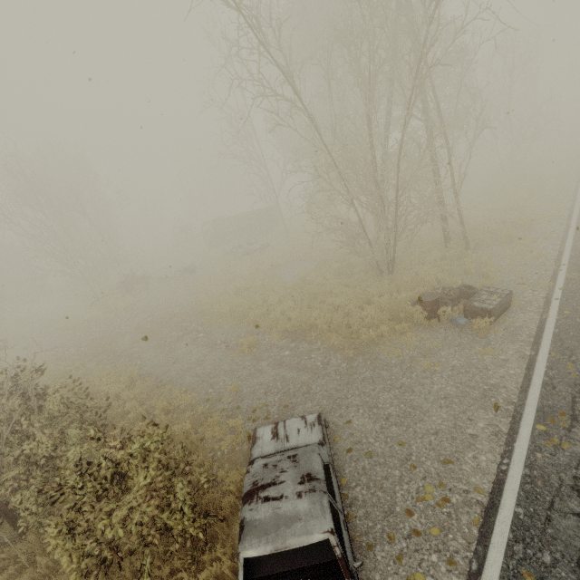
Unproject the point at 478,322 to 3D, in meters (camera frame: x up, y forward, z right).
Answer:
(-0.88, 7.93, 5.14)

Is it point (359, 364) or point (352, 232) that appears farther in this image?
point (352, 232)

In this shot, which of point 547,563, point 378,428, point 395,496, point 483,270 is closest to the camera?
point 547,563

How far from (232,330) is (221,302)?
2950mm

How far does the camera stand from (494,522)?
430 centimetres

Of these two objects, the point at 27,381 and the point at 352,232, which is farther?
the point at 352,232

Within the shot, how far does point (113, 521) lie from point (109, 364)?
34.2 ft

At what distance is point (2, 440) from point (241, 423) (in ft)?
16.6

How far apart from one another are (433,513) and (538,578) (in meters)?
1.33

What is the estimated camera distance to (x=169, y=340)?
13.7 meters

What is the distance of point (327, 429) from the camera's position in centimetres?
674

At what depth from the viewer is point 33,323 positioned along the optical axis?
23.1m

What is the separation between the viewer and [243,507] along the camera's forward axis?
444 cm

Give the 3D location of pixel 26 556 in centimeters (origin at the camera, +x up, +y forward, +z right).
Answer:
(-547, 594, -539)

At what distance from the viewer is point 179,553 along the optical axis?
5.36m

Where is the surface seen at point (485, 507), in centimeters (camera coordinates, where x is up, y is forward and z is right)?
(-343, 456, 307)

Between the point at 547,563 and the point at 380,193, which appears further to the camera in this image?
the point at 380,193

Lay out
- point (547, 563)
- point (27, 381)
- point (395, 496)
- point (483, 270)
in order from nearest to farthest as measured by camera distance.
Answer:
point (547, 563), point (395, 496), point (27, 381), point (483, 270)

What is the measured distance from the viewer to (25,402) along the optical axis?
275 inches

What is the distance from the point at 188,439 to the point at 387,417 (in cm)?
488

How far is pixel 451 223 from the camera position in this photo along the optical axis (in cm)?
1747

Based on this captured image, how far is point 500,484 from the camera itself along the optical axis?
4723 mm

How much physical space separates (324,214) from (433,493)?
17.6 metres
